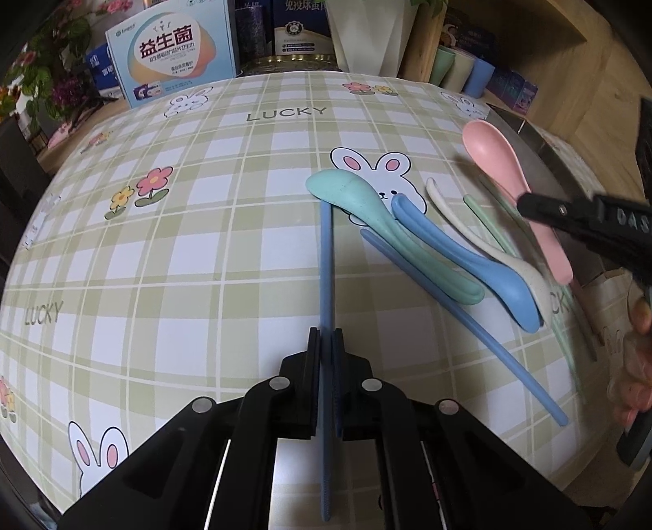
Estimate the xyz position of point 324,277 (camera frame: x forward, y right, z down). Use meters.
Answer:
(0.149, 0.000, 0.004)

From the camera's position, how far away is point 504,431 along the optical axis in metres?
0.103

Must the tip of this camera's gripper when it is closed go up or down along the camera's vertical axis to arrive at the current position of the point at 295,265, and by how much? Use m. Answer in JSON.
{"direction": "up", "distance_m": 0.038}

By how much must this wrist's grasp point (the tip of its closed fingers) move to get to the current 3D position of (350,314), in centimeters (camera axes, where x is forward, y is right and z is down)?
(0.8, 1.5, -1.1)

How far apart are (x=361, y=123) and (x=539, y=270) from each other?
0.758ft

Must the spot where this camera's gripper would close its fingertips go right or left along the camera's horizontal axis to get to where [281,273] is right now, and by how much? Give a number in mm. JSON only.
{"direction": "left", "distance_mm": 26}

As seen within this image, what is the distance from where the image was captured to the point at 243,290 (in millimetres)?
143

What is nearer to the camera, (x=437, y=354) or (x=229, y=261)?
(x=437, y=354)

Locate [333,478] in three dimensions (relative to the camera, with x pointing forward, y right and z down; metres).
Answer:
(0.096, 0.004, 0.105)

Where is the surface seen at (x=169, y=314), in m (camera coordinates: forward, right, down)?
(0.132, -0.096, 0.027)

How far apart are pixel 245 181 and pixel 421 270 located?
0.486ft

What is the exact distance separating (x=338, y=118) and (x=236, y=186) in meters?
0.143

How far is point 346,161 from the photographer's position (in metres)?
0.202

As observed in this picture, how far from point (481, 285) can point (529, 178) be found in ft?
0.645

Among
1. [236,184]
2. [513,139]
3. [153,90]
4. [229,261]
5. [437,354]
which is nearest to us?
[437,354]

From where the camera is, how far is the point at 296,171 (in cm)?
19.3

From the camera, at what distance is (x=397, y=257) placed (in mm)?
155

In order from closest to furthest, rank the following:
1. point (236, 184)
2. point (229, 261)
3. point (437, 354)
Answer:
point (437, 354) < point (229, 261) < point (236, 184)

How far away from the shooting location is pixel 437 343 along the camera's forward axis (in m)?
0.132

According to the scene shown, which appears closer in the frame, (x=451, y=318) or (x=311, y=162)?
(x=451, y=318)

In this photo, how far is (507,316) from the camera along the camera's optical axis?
14.0cm

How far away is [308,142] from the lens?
21.3 centimetres

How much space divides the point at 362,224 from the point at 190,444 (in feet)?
0.515

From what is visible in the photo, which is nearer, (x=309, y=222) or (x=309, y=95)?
(x=309, y=222)

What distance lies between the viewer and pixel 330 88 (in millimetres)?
287

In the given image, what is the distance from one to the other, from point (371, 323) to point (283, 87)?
34.1 centimetres

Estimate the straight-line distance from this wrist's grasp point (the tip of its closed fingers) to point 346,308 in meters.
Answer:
0.021
